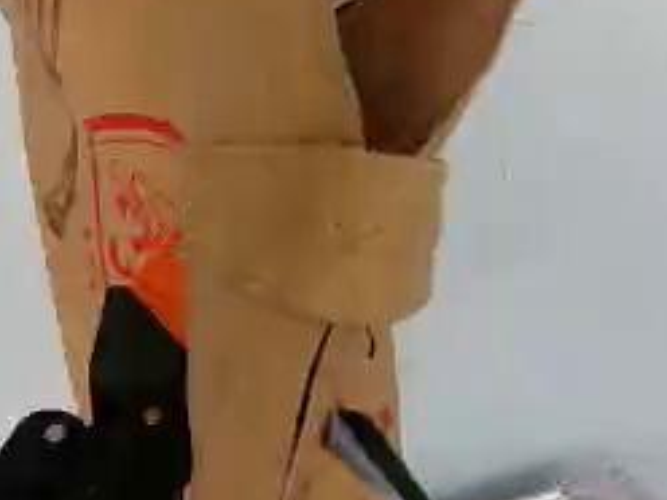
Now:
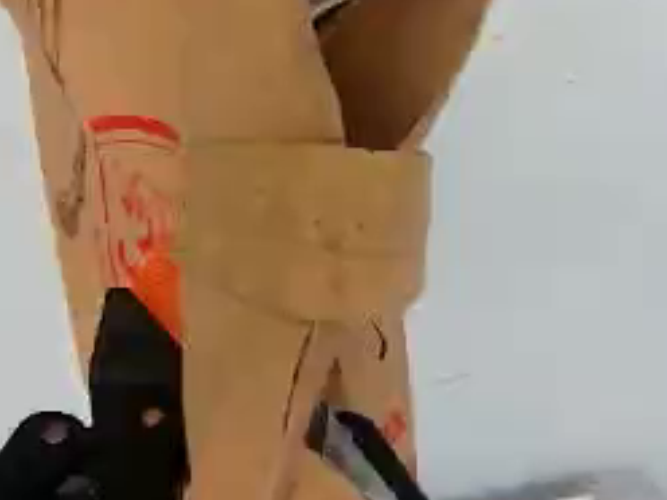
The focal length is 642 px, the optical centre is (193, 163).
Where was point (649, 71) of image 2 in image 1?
[610, 9]
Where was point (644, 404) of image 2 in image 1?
[614, 384]
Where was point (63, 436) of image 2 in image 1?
on the gripper
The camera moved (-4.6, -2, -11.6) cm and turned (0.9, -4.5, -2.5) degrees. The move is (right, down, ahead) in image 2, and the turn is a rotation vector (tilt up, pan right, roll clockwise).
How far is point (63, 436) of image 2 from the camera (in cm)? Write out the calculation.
In image 1: it moves with the camera, so can't triangulate
Estimated depth ~ 12.5 cm
